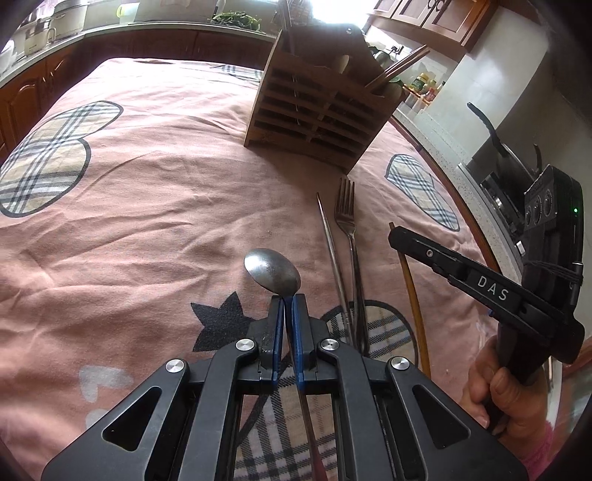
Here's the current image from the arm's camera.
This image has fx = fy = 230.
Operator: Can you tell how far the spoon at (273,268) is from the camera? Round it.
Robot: 12 centimetres
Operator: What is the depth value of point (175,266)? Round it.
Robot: 13 centimetres
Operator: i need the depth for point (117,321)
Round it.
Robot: 10 centimetres
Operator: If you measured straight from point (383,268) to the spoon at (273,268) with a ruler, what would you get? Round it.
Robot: 13 centimetres
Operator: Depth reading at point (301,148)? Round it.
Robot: 25 centimetres
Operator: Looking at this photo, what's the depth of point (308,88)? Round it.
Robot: 19 centimetres
